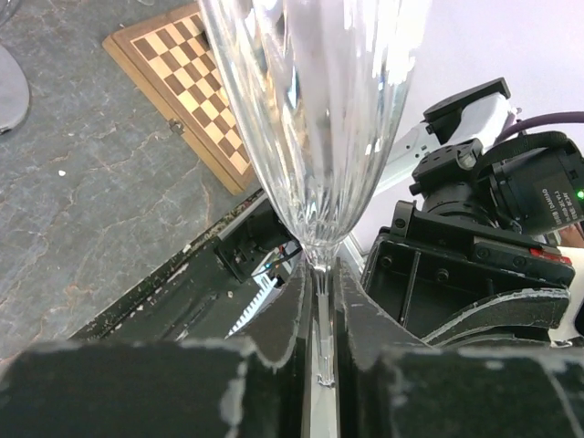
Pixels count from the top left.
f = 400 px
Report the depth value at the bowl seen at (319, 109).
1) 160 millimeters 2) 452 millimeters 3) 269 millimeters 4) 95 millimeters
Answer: 4)
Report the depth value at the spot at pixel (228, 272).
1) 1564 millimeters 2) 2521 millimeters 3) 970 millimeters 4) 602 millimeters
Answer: 4)
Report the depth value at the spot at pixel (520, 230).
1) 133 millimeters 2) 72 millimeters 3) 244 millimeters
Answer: 3)
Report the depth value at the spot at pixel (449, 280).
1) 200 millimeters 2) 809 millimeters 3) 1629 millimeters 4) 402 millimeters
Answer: 1)
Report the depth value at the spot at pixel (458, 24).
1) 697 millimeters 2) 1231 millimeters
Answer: 1)
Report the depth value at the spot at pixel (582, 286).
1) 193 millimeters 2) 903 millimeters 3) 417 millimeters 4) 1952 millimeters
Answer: 1)
